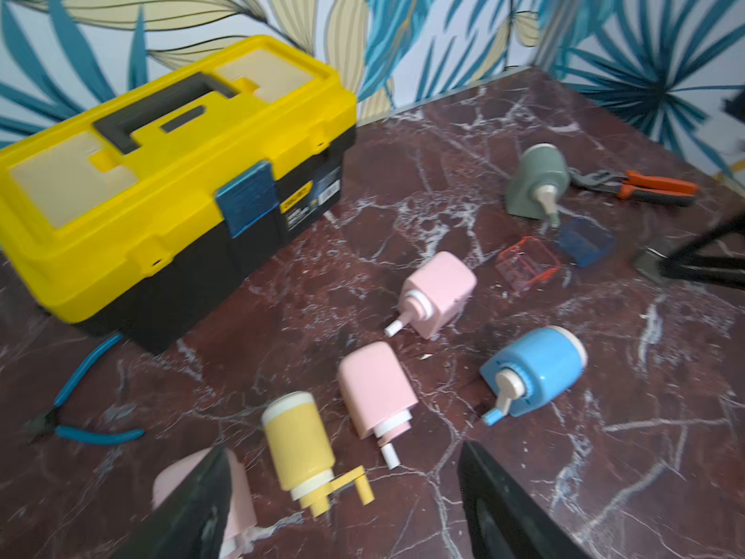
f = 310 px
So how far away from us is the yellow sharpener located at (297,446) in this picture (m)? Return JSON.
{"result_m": 0.25}
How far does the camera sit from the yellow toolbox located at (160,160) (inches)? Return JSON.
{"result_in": 11}
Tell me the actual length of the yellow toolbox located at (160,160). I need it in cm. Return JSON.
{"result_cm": 35}
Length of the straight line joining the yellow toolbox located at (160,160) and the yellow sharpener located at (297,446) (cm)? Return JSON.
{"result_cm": 26}
